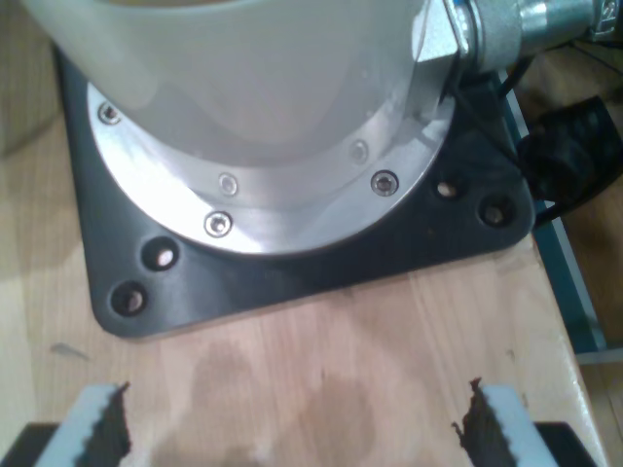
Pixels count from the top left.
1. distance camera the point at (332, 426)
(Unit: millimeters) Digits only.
186
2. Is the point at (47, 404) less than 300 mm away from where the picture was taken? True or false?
true
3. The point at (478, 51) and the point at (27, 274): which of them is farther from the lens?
point at (27, 274)
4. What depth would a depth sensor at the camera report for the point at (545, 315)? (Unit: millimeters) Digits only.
192
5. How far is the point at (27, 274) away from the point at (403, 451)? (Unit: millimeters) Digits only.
137
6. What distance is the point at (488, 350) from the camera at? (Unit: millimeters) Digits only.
190
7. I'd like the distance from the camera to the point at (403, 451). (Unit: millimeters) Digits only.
184
